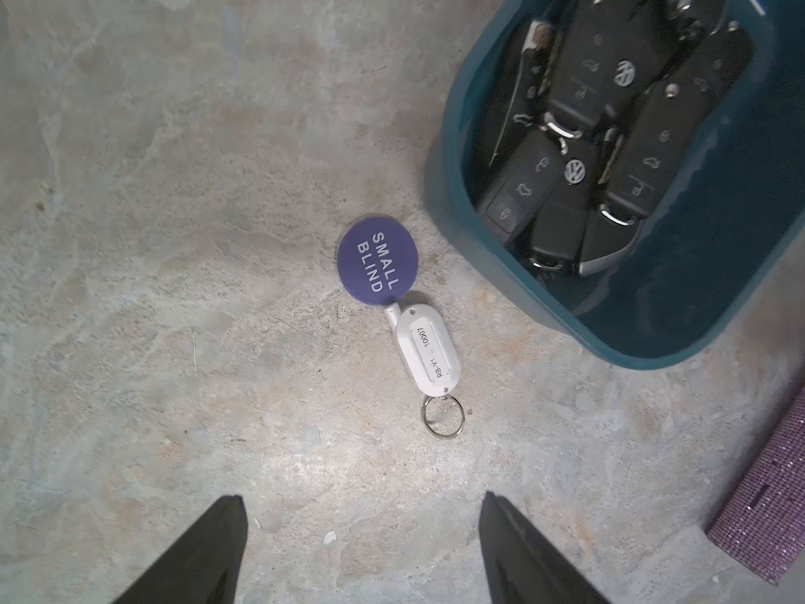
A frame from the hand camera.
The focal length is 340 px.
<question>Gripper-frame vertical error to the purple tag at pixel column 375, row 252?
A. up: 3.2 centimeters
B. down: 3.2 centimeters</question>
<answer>A.</answer>
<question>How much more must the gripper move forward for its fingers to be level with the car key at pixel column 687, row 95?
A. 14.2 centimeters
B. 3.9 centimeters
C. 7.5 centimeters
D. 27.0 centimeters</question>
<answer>A.</answer>
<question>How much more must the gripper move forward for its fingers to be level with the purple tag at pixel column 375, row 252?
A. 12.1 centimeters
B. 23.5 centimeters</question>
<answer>A.</answer>
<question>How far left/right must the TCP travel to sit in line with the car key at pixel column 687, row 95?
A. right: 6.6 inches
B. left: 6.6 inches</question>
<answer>A.</answer>
